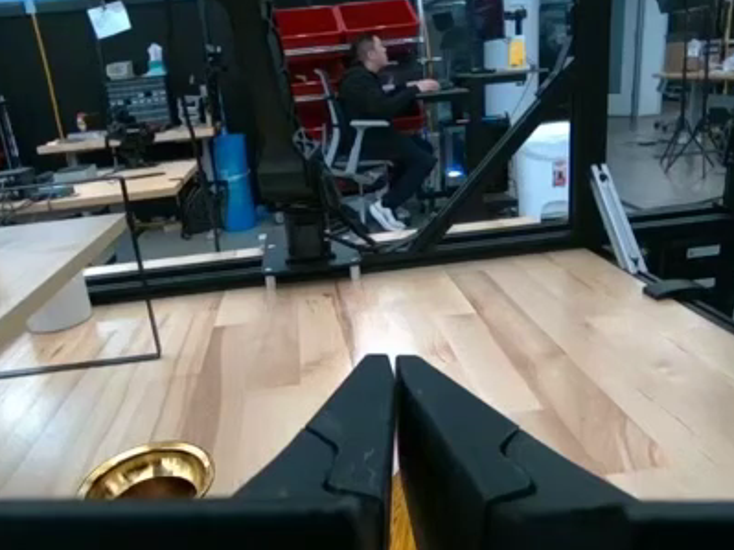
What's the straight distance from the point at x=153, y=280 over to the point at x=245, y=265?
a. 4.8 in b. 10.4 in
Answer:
a. 4.8 in
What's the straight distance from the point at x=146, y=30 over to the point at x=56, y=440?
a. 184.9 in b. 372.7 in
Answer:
a. 184.9 in
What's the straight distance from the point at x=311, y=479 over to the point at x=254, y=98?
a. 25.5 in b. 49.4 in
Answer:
a. 25.5 in
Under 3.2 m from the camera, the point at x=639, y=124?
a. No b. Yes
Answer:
a. No
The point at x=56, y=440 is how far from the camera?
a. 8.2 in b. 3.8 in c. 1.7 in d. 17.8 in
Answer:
d. 17.8 in
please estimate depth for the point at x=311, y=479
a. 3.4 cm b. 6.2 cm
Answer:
b. 6.2 cm
